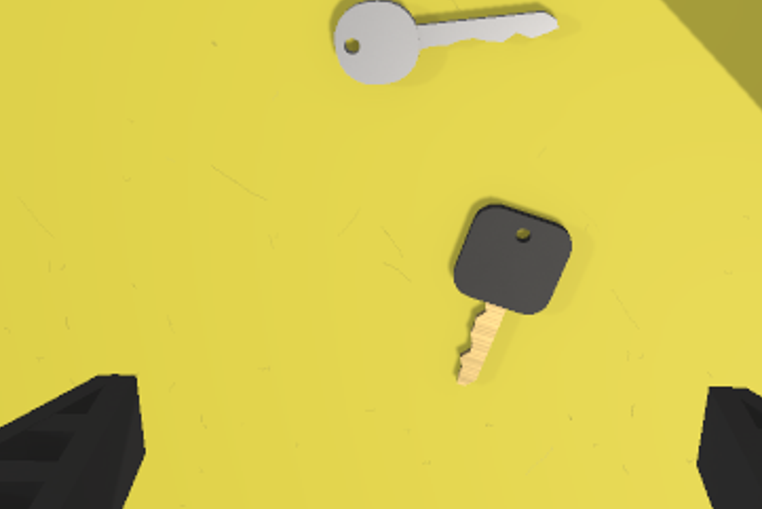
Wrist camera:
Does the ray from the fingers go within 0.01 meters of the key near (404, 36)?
No.

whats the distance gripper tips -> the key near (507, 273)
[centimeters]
Something like 12.2 centimeters.

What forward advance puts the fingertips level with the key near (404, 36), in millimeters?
116 millimeters forward.

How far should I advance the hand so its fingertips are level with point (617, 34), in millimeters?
118 millimeters or so.

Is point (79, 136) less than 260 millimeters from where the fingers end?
Yes.

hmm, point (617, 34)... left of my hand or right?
I'm going with right.

